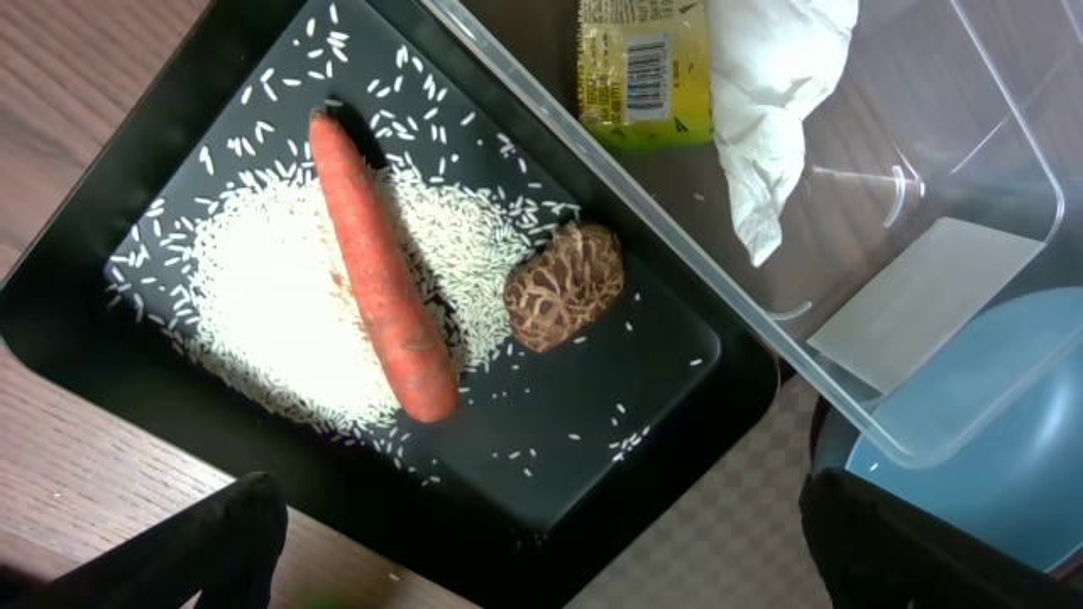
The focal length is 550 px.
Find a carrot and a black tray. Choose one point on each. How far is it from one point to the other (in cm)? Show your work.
Carrot: pixel (400, 327), depth ≈ 22.7 cm
Black tray: pixel (510, 535), depth ≈ 30.8 cm
Difference in the image plane ≈ 12.7 cm
Depth difference = 30.8 − 22.7 = 8.1 cm
Total distance = √(difference in the image plane² + depth difference²) = √(12.7² + 8.1²) = 15.1 cm
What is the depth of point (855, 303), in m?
0.29
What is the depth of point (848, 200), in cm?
27.7
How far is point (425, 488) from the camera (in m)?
0.29
